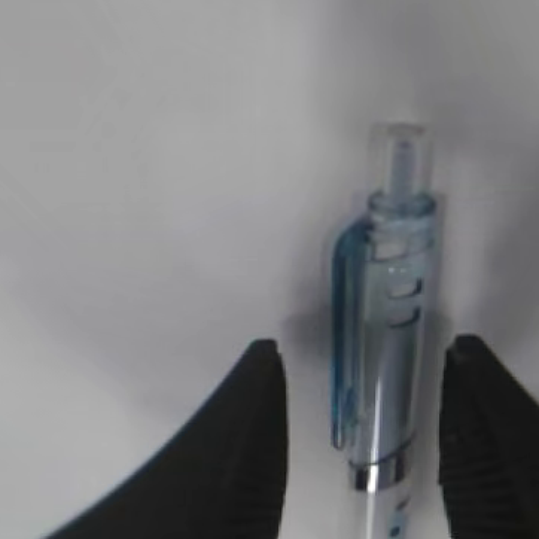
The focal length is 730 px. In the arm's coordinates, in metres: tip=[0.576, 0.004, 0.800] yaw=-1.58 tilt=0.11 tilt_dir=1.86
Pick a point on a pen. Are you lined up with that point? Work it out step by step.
Pen: at (390, 322)
Going straight down, the gripper lands at: (359, 358)
Error right in the picture ~ 0.005 m
Error up in the picture ~ 0.008 m
Picture right, in the arm's axes = (cos(yaw), sin(yaw)) = (cos(-1.58), sin(-1.58)) = (-0.009, -1.000)
Picture up, in the arm's axes = (-sin(yaw), cos(yaw)) = (1.000, -0.009)
Move = error right * picture right + error up * picture up = 0.005 * (-0.009, -1.000) + 0.008 * (1.000, -0.009) = (0.008, -0.005) m
Target = tip + move = (0.576, 0.004) + (0.008, -0.005) = (0.584, -0.001) m
Length of the move = sqrt(0.008**2 + (-0.005)**2) = 0.009 m
Lined up (within 0.02 m)? 0.009 < 0.02, so yes
